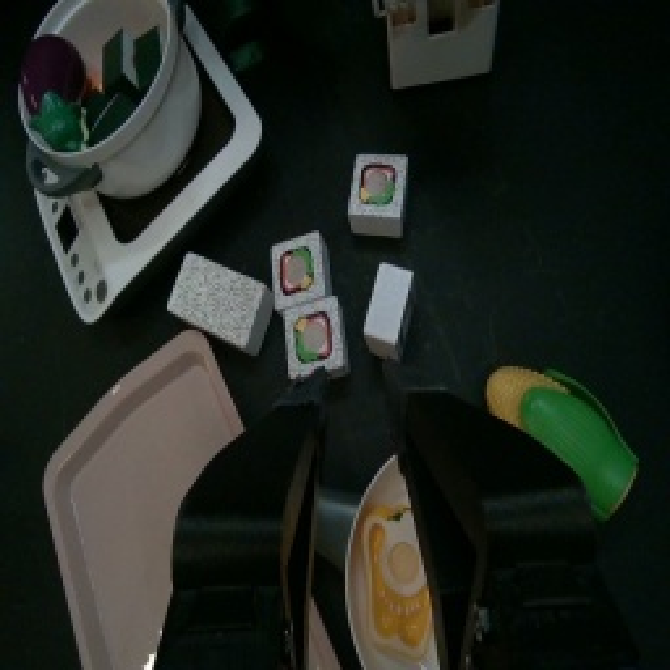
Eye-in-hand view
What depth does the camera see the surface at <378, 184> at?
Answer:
28.1cm.
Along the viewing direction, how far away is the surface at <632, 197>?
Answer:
The depth is 25.9cm.
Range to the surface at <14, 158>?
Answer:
39.6cm or so.
